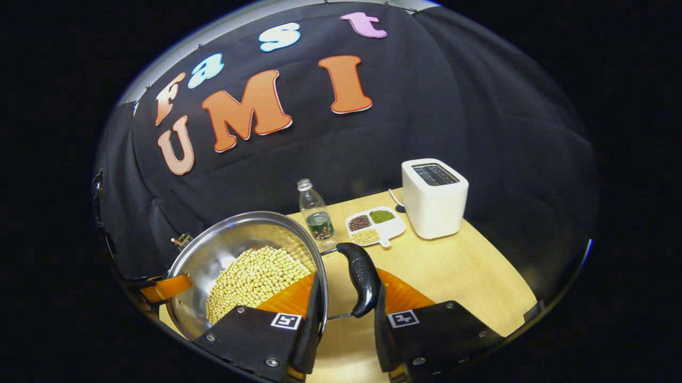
What's the depth of the wooden table @ (x=469, y=276) in this frame? Answer in m. Answer in JSON. Answer: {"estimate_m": 0.232}
Assess if the pot @ (x=234, y=242) is at a larger distance from the camera than the point at (x=429, y=261). Answer in JSON. Answer: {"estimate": false}
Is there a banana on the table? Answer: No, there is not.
What's the range from the camera to the white toaster @ (x=434, y=199)? Answer in m. Answer in JSON. Answer: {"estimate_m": 0.301}
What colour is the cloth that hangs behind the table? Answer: The cloth is black.
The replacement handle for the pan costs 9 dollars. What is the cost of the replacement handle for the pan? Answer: The replacement handle costs 9 dollars.
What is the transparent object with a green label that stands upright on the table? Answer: It is a bottle.
What's the straight distance from the wooden table @ (x=469, y=276) over to the point at (x=222, y=93)? Answer in m. Answer in JSON. Answer: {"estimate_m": 0.972}
